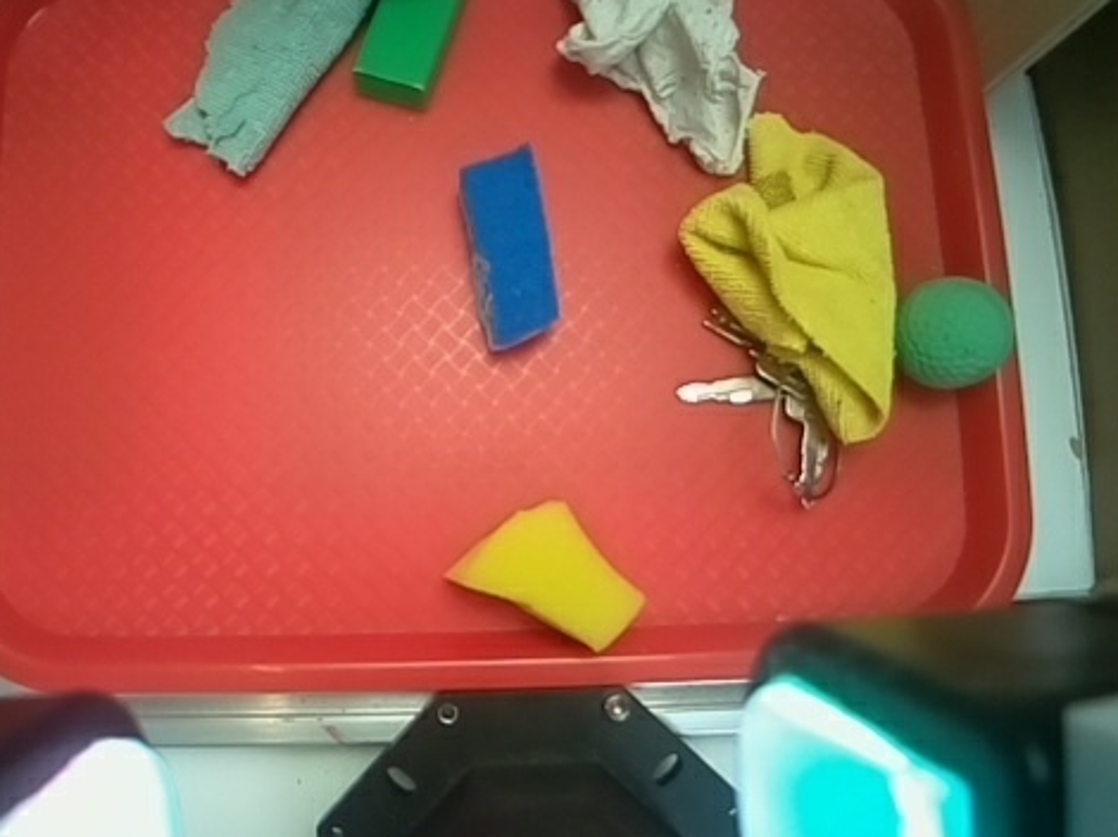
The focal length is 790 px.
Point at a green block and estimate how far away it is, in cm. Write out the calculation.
Position in the image: (412, 27)
Edges: (374, 11), (450, 40)
Size in pixels = √((450 - 374)² + (40 - 11)²) = 81 px
True size ≈ 3.1 cm
Depth = focal length × true size / size in pixels = 790 × 3.1 / 81 = 30.2 cm
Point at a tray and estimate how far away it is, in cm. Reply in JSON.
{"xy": [222, 479], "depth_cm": 28.5}
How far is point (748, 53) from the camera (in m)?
0.307
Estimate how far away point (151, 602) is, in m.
0.279
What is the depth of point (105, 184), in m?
0.293
